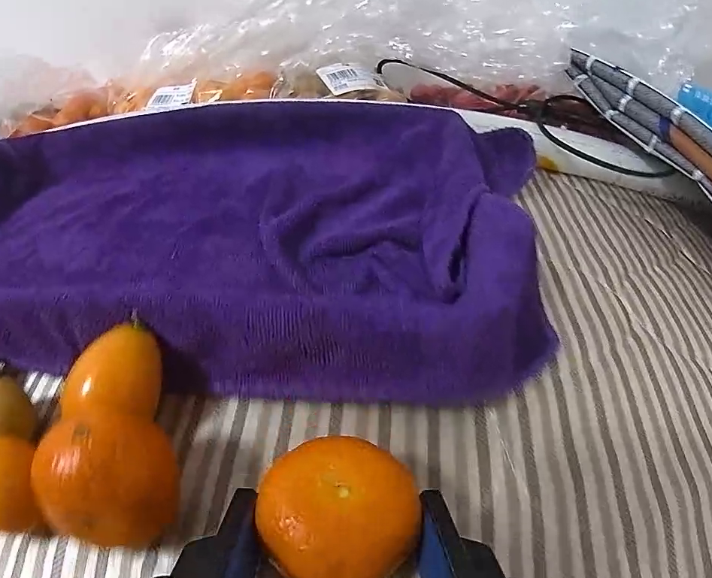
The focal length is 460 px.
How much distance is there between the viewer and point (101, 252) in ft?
0.71

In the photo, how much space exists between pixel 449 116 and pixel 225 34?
0.27 metres

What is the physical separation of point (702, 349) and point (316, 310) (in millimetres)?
182

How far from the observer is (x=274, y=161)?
280 mm

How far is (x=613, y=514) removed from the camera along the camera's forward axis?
0.12 m

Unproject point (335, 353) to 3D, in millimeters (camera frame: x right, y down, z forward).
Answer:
(-6, 19, 134)

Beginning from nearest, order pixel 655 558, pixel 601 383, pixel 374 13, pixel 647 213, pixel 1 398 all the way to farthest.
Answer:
pixel 655 558 → pixel 1 398 → pixel 601 383 → pixel 647 213 → pixel 374 13

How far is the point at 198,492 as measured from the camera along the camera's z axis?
0.12 meters

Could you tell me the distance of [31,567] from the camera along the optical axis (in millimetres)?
96

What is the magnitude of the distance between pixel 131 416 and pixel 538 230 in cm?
22.0

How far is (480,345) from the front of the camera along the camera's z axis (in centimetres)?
13.1

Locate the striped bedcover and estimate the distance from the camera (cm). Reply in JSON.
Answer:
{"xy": [628, 476], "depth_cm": 12.6}

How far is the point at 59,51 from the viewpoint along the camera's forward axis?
414 mm

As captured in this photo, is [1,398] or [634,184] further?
[634,184]

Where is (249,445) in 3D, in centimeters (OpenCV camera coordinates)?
(-3.3, 4.8, 13.5)

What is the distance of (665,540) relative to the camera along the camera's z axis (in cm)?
10.6

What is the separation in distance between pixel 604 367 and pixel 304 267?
13.0 centimetres

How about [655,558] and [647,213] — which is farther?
[647,213]
